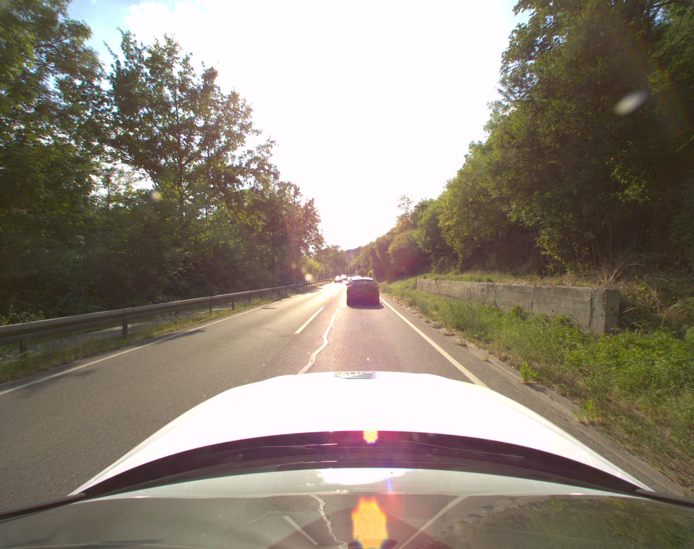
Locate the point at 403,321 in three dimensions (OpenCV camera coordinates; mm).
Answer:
(1753, 1595, 8739)

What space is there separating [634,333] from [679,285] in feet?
4.48

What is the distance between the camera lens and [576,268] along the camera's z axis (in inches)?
310

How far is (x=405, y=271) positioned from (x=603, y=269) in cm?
2776

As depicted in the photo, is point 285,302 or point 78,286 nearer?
point 78,286

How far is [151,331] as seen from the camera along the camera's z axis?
7.38m

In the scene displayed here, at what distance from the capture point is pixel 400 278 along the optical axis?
33.2 metres

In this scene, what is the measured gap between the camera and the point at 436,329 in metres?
7.43

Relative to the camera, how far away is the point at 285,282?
34927 mm

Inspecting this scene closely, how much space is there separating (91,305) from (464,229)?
1712cm

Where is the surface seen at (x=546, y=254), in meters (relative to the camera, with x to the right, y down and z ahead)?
(6.17, -0.58, 8.23)

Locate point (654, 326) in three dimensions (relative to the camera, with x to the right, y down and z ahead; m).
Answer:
(5.04, 0.89, 4.33)

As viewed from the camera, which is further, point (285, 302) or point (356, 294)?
point (285, 302)

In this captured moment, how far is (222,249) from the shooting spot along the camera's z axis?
1885 centimetres

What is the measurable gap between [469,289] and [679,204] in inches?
241

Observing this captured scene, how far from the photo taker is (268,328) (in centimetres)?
769

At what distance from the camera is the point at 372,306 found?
12.9 meters

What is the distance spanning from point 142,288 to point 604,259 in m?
16.6

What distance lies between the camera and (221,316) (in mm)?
10453

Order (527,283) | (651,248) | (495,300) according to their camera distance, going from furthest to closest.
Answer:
(495,300) > (527,283) > (651,248)

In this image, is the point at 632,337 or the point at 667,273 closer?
the point at 632,337

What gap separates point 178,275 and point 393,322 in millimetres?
14233

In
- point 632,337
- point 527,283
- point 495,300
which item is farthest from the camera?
point 495,300
